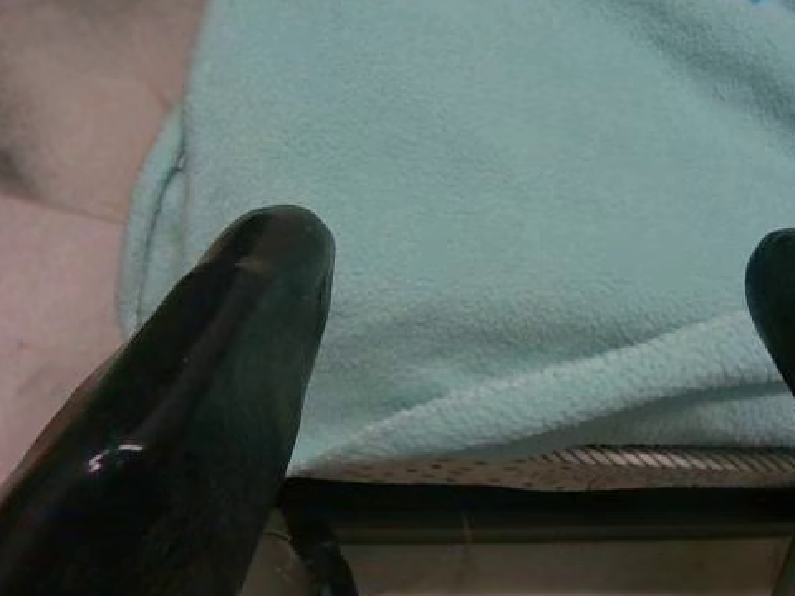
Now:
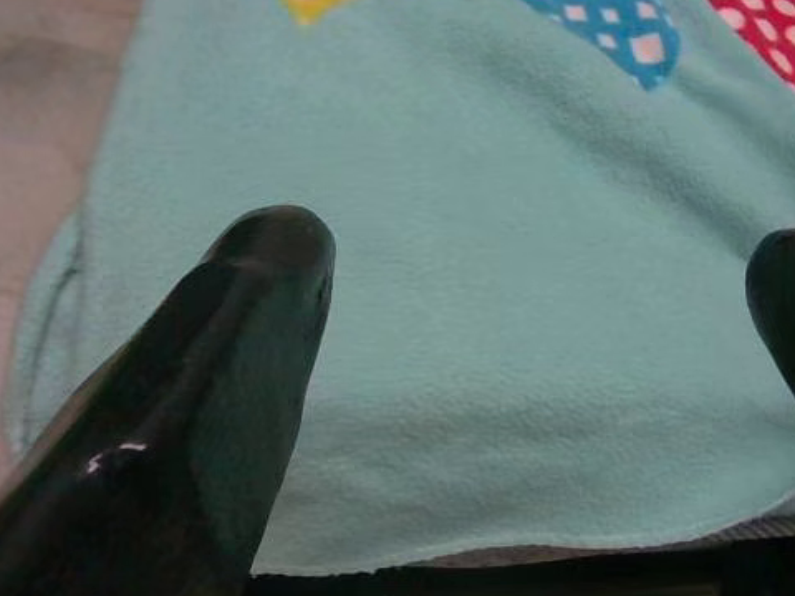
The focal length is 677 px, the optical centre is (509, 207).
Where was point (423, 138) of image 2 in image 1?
[516, 46]
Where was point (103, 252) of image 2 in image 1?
[204, 150]
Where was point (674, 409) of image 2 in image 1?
hidden
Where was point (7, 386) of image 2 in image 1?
[118, 278]
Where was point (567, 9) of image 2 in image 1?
out of view
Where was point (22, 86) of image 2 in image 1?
[108, 20]
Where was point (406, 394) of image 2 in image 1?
[505, 300]
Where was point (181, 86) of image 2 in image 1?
out of view
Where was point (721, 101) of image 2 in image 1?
out of view
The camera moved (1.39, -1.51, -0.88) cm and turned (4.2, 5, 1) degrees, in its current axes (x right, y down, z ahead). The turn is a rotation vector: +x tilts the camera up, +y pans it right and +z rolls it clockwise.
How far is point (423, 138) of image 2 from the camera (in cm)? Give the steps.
Match in image 1: (516, 46)
Lens distortion: small
Corrected for the turn = (516, 46) rotated by (-4.2, -5, -1) degrees = (455, 98)
Parallax in y = 98 − 138 = -40 px
Pixels from centre = 98 − 207 = -109 px
Depth = (focal length × move down − pixels from centre × move ahead) / parallax = (677 × (-1.51) − (-109) × (-0.88)) / (-40) = (-1022.27 − 95.92) / (-40) = -1118.19 / (-40) = 28.0 cm
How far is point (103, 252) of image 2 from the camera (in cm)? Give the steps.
Match in image 1: (204, 150)
Lens distortion: small
Corrected for the turn = (204, 150) rotated by (-4.2, -5, -1) degrees = (130, 204)
Parallax in y = 204 − 252 = -48 px
Pixels from centre = 204 − 207 = -3 px
Depth = (focal length × move down − pixels from centre × move ahead) / parallax = (677 × (-1.51) − (-3) × (-0.88)) / (-48) = (-1022.27 − 2.64) / (-48) = -1024.91 / (-48) = 21.4 cm
